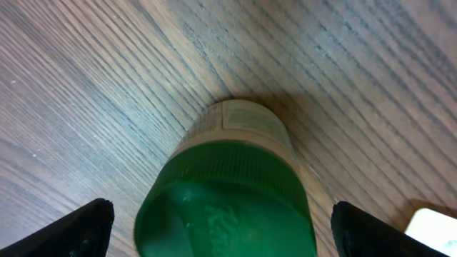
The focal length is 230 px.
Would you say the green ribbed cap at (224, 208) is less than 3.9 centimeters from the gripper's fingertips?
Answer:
Yep.
